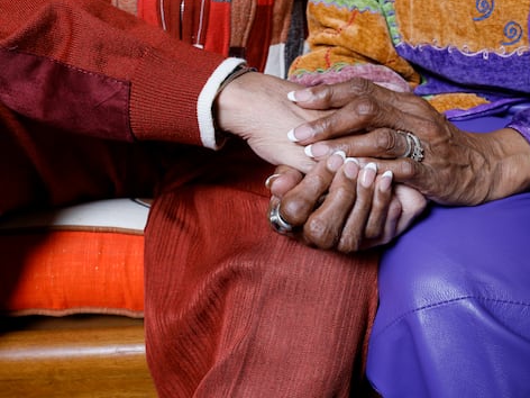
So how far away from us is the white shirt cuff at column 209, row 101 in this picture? roughly 69.4 centimeters
